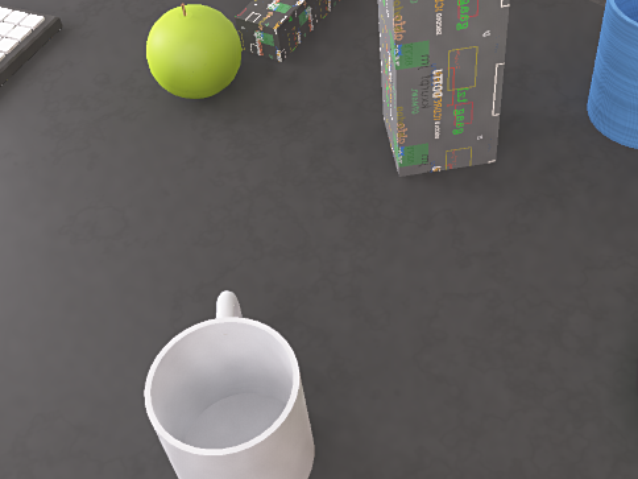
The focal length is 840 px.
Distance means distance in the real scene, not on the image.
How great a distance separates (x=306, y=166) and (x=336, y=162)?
0.023 m

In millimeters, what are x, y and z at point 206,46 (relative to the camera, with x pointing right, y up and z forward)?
(-87, 148, 639)

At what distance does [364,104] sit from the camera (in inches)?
26.22

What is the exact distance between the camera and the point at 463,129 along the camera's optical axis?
0.583 meters

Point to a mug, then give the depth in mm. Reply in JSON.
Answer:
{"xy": [231, 407], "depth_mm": 497}

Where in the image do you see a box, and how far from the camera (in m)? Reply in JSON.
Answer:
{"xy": [443, 12], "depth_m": 0.507}

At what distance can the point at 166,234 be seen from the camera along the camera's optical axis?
59.6 cm

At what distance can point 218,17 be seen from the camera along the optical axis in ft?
2.141

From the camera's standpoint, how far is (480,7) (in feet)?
1.666

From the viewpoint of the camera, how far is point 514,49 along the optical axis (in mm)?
693

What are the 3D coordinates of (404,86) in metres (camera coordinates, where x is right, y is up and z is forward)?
(0.055, 0.100, 0.547)

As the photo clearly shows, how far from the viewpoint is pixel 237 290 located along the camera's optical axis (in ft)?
1.828

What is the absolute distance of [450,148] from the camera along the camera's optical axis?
595 millimetres
